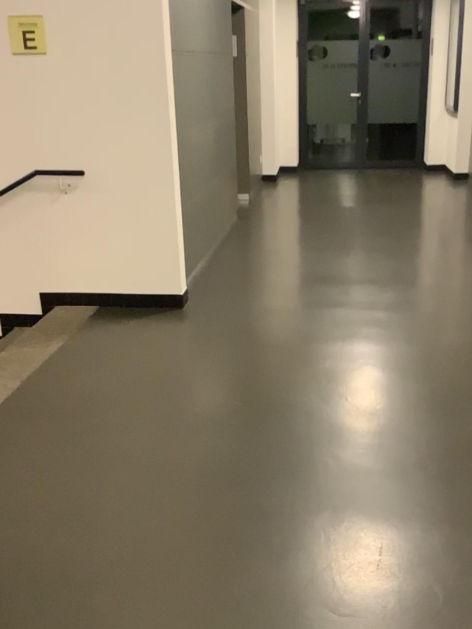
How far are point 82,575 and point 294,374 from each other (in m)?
1.79

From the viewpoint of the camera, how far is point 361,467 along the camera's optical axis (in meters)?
3.03

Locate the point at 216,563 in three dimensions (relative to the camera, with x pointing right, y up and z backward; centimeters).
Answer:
(-6, -79, -247)

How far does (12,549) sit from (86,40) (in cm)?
344

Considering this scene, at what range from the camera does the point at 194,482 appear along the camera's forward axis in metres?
2.97

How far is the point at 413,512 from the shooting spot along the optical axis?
271 centimetres

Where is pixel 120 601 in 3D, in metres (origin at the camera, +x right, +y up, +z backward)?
(-0.34, -0.85, -2.31)

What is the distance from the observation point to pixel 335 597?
2273mm

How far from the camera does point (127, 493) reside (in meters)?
2.91

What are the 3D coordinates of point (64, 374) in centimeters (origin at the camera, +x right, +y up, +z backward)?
(-88, -31, -408)

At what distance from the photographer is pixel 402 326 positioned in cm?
464

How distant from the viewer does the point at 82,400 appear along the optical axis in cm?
375

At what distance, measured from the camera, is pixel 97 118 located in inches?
198

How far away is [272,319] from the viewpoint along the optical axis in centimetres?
483

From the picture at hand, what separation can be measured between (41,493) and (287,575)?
104cm
